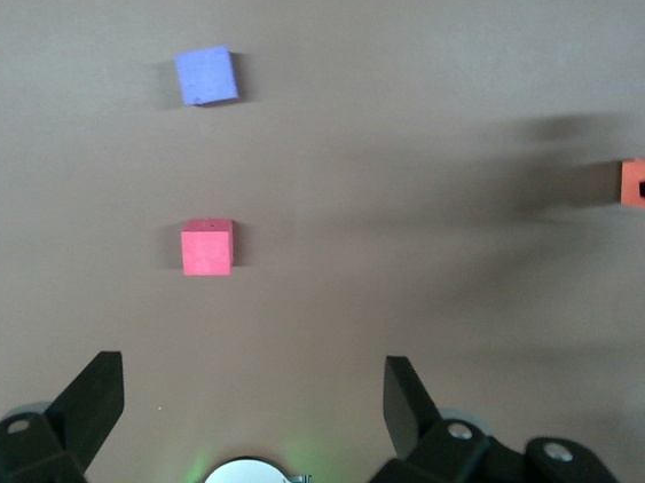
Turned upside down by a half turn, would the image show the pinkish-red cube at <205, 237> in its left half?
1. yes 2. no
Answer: 2.
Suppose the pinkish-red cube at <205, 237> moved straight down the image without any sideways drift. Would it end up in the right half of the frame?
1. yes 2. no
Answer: 2.
